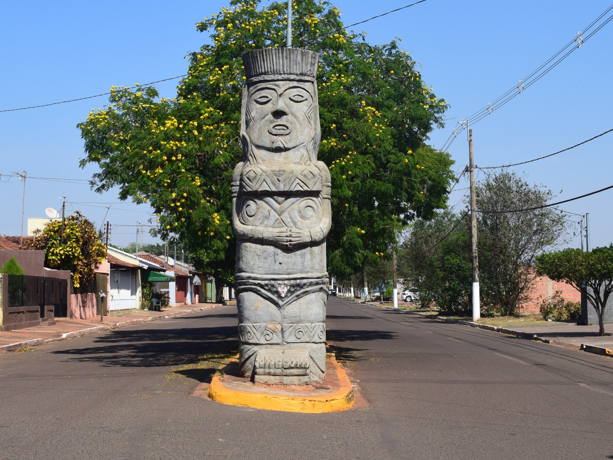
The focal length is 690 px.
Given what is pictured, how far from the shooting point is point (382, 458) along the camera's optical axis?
628 cm

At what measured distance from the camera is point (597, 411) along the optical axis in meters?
8.93

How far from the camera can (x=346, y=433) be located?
729 centimetres

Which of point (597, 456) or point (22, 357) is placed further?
point (22, 357)

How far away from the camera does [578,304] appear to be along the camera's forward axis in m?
31.4

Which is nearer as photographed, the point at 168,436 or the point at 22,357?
the point at 168,436

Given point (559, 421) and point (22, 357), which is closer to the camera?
point (559, 421)

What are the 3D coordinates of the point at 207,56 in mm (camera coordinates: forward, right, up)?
(16142, -2335, 4085)

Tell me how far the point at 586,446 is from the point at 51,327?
23415 millimetres

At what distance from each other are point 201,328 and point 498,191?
15433mm

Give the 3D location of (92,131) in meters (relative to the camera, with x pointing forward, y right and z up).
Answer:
(22.44, -7.05, 3.23)

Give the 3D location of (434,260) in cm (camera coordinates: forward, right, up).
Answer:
(3751, 689, -163)

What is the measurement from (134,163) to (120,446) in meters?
9.08

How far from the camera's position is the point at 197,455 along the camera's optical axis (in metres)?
6.14

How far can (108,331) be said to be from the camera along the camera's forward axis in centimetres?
2655

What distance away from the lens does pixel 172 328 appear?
1062 inches

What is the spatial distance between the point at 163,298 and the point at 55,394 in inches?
1657

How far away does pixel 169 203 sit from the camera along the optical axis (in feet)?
44.9

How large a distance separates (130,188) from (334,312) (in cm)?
2831

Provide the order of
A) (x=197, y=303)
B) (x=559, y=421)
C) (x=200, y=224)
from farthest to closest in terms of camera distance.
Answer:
1. (x=197, y=303)
2. (x=200, y=224)
3. (x=559, y=421)

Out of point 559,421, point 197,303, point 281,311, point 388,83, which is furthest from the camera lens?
point 197,303

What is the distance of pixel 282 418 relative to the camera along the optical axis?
7.99 metres

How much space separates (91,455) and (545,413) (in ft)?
18.3
